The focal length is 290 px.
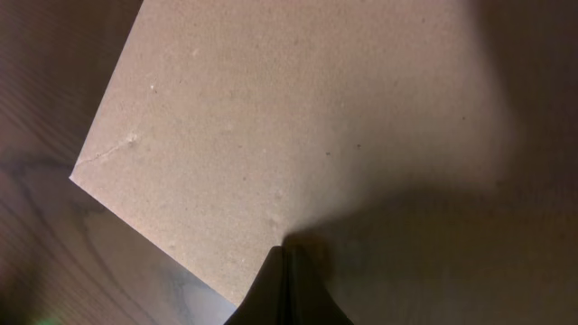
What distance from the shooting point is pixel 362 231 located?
8.2 centimetres

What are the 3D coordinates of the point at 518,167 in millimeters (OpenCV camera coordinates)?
(57, 2, 71)

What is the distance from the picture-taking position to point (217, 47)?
3.76 inches

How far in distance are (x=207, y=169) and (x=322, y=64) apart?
0.163 feet

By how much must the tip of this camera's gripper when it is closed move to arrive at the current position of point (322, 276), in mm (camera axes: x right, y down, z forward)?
(11, -1, -8)

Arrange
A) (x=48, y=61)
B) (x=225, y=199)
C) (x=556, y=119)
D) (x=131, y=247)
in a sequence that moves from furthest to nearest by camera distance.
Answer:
(x=48, y=61) → (x=131, y=247) → (x=225, y=199) → (x=556, y=119)

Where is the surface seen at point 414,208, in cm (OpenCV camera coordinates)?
(3.4, 1.2, 7.8)

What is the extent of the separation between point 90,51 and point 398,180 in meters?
0.287

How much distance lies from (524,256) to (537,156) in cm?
2.5

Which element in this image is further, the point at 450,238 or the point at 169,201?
the point at 169,201

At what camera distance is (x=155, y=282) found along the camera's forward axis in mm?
236

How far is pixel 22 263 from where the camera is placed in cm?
28.2

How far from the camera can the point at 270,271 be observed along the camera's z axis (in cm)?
7.6

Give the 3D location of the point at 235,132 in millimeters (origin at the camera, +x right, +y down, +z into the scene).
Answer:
(-16, -9, 94)

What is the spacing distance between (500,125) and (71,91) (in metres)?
0.317

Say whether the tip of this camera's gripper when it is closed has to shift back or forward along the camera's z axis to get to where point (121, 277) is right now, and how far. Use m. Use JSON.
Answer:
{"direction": "forward", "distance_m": 0.151}

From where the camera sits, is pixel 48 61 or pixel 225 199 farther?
pixel 48 61

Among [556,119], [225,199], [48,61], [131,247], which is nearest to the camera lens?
[556,119]

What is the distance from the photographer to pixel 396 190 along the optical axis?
3.11 inches

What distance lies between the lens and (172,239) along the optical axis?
105mm

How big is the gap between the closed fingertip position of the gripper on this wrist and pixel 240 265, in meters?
0.015

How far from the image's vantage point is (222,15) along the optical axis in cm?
9.5

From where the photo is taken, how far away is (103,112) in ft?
0.361

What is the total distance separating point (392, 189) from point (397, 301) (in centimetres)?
3.1

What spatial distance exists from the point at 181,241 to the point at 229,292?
24mm

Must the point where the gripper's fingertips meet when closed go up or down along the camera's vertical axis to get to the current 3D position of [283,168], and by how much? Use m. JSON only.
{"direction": "up", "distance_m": 0.033}
